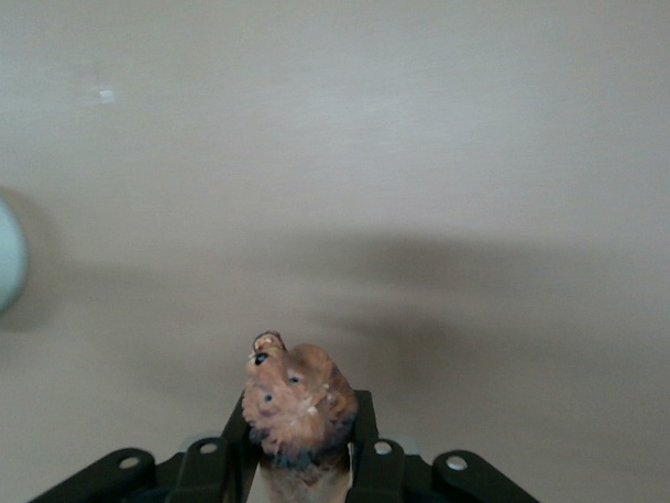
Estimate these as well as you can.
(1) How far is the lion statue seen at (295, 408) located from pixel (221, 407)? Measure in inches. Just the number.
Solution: 8.7
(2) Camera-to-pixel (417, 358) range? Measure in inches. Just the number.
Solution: 11.4
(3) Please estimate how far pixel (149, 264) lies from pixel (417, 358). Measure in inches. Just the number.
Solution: 8.1
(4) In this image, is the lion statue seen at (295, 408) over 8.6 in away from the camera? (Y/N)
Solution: N
